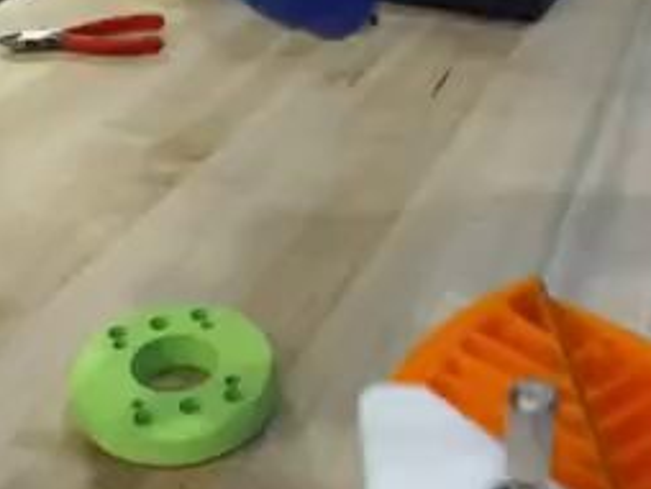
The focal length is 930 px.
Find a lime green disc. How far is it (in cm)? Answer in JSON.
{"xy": [173, 380], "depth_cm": 42.0}
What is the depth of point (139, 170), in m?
0.59
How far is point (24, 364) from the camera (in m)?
0.44
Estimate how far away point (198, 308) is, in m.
0.44
